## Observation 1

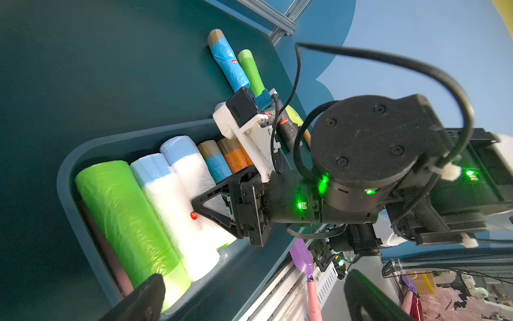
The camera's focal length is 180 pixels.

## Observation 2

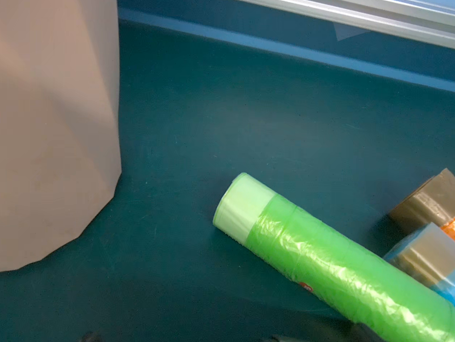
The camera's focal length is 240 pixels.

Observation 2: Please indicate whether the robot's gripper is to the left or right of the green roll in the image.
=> Left.
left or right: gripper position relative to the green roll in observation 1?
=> Right.
